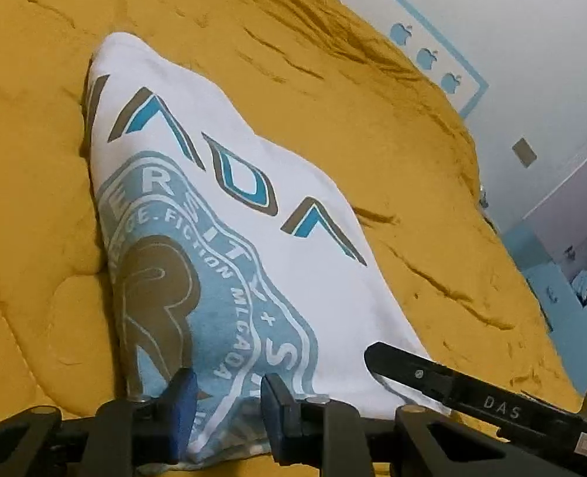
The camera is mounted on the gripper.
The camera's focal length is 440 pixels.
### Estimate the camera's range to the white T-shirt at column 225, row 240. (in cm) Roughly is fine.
roughly 23 centimeters

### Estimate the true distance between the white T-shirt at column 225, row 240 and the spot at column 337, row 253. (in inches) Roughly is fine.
roughly 5 inches

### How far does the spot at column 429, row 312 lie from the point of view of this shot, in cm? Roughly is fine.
roughly 49 centimeters

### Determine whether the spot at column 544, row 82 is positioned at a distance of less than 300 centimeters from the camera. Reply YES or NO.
YES

